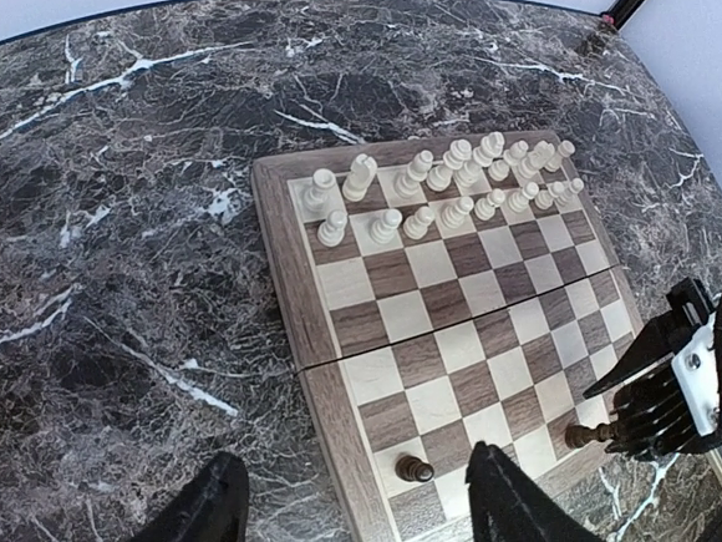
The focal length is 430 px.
Is the gap between the fingertips and the dark pawn at pixel (413,469) smaller than 10 centimeters? (yes/no)
No.
